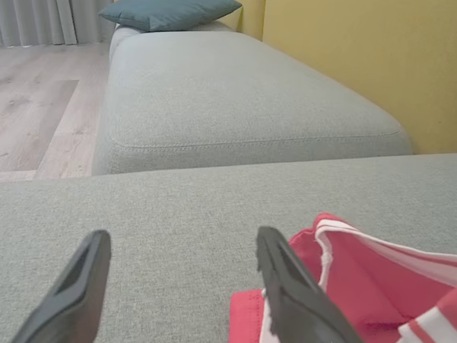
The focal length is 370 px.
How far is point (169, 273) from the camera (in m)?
0.27
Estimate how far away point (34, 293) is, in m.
0.26
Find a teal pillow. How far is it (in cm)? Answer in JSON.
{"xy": [169, 10], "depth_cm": 153.3}
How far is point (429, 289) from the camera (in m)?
0.19
